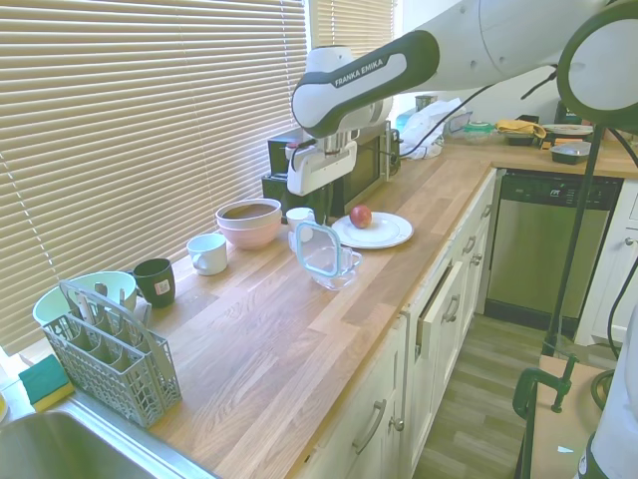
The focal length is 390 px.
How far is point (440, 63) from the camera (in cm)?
46.8
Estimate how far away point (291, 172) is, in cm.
72.9
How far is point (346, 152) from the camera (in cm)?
82.9
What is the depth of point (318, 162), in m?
0.750
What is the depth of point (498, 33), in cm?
42.2
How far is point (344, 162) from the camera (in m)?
0.830
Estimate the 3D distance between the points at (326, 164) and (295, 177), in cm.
8.7
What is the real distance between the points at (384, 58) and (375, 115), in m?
0.153
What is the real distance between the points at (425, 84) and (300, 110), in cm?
19.6
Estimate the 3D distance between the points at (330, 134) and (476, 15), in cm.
25.1
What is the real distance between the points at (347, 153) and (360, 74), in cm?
31.4
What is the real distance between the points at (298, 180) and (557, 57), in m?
0.432
